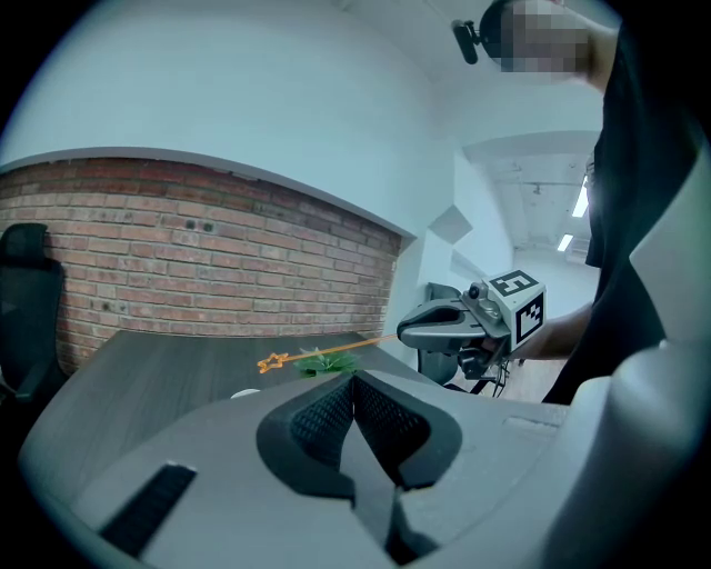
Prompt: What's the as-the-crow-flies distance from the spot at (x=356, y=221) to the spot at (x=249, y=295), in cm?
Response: Around 63.4 cm.

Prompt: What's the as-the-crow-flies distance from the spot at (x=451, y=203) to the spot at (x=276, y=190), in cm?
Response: Around 90.1 cm.

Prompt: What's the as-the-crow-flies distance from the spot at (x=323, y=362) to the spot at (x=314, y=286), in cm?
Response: Around 45.0 cm.

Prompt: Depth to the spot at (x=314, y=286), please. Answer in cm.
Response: The depth is 79.8 cm.

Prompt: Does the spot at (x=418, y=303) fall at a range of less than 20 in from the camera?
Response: nope

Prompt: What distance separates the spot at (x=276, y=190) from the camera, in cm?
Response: Approximately 61.0 cm.

